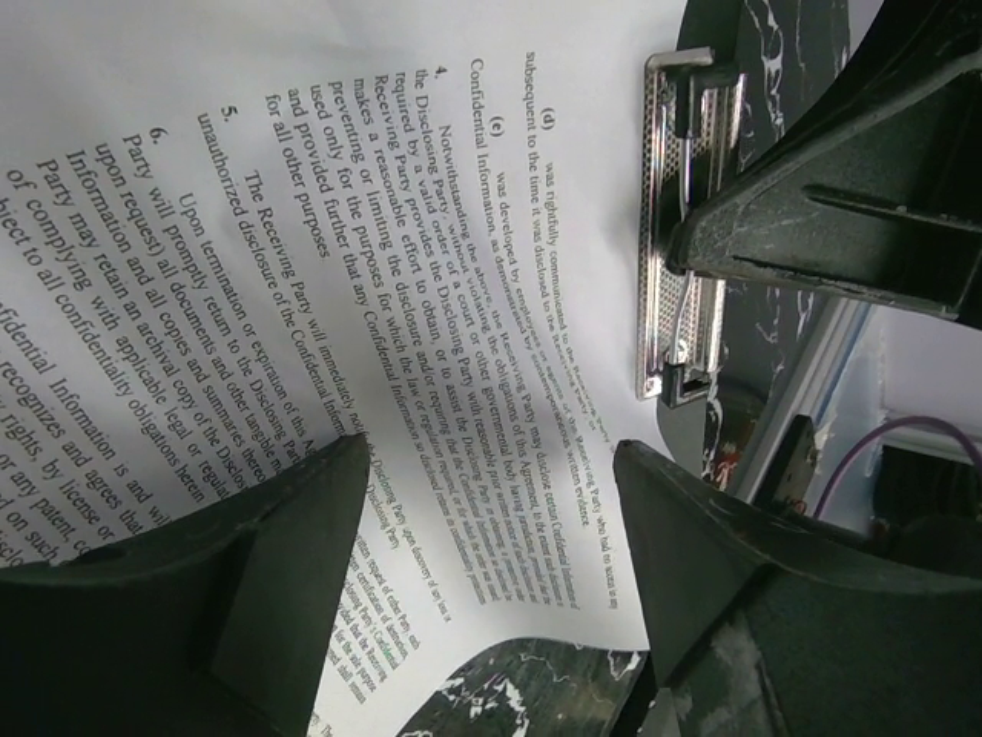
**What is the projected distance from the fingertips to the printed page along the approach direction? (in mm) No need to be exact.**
~26 mm.

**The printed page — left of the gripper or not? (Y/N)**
Y.

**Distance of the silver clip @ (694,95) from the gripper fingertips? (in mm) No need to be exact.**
~101 mm.

